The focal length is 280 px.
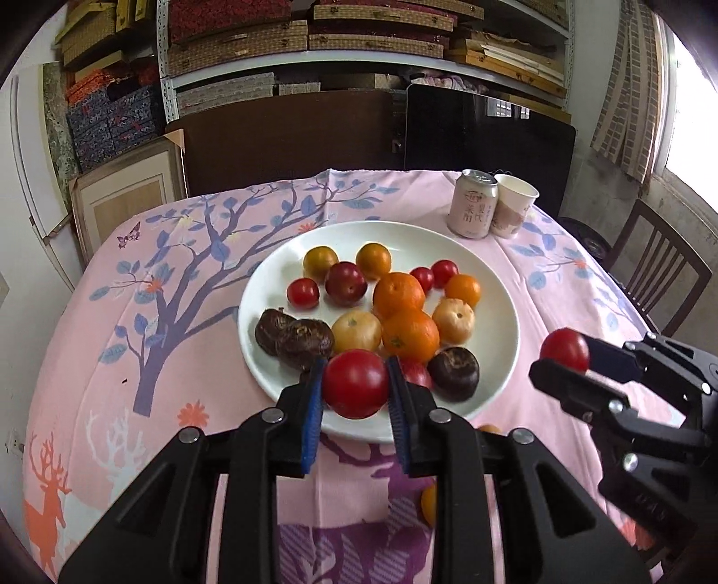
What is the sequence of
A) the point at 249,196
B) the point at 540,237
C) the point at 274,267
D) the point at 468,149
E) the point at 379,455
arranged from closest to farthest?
the point at 379,455
the point at 274,267
the point at 540,237
the point at 249,196
the point at 468,149

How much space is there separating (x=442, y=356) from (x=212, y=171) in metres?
1.065

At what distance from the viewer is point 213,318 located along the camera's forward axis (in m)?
0.258

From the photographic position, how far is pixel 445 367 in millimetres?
197

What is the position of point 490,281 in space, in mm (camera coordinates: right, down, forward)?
(142, -15, 266)

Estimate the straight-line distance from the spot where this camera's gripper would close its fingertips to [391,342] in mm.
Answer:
75

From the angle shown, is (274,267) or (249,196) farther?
(249,196)

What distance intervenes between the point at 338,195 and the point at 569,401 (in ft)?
1.425

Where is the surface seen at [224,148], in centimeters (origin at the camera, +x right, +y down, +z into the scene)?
(-49.5, -55.7, 85.1)

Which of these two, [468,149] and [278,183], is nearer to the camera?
[278,183]

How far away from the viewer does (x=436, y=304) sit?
27.2 cm

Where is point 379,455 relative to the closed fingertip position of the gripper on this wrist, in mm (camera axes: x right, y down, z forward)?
(18, 80, 45)

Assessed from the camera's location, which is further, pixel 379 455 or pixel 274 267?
pixel 274 267

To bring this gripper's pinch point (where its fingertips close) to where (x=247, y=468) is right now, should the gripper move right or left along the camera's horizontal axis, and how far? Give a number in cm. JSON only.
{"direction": "left", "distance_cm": 2.6}

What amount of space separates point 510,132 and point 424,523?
129.2 cm

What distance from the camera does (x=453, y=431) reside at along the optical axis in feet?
0.224

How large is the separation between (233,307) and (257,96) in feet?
3.176

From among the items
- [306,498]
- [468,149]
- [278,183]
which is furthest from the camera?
[468,149]

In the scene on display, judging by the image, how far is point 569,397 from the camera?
0.083 meters

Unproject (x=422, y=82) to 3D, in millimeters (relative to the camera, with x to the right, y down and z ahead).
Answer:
(274, -867, 854)

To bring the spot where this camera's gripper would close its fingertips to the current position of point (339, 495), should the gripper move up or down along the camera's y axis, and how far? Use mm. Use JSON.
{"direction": "down", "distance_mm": 102}

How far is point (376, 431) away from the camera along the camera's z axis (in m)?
0.164

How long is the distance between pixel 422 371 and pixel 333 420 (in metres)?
0.068

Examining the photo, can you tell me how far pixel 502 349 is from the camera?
21.2 cm

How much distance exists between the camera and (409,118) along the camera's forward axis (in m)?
0.846

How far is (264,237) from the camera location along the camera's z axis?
0.365 meters

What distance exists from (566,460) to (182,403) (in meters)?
0.337
